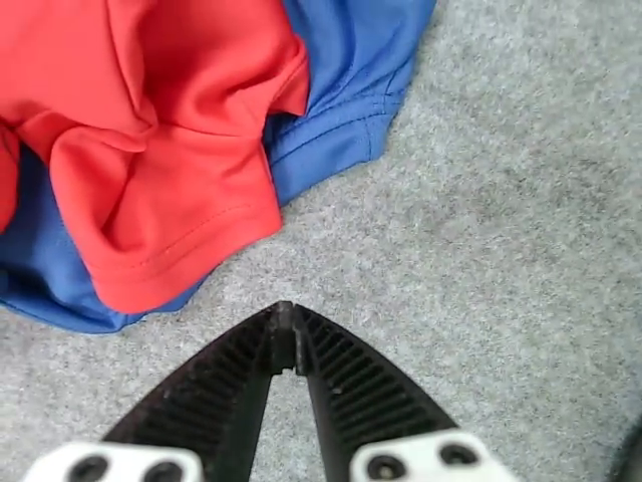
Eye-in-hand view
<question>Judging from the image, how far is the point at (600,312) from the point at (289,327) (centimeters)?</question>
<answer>15.8 cm.</answer>
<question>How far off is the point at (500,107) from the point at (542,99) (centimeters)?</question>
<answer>1.6 cm.</answer>
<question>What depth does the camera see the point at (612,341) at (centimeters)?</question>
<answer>20.6 cm.</answer>
